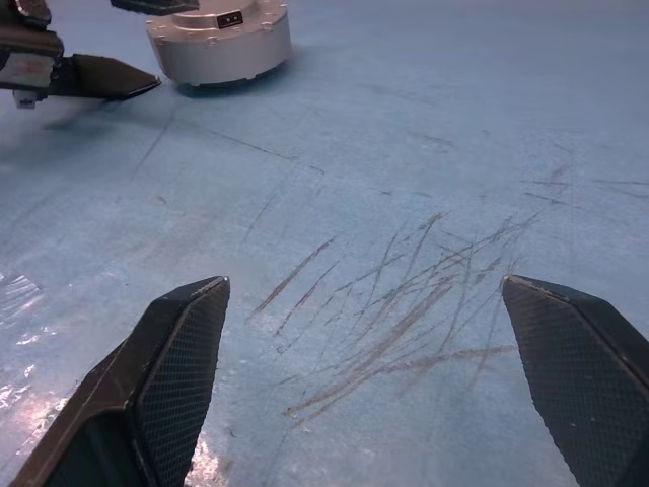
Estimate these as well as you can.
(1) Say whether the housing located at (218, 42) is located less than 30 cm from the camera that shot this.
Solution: Yes
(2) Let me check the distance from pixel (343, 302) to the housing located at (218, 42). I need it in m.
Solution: 0.191 m
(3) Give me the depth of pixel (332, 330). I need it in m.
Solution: 0.139 m
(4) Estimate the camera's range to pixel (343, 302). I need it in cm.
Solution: 14.6 cm
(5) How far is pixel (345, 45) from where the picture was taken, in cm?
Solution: 31.5 cm
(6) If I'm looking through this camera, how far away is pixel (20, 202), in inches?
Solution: 8.0 in
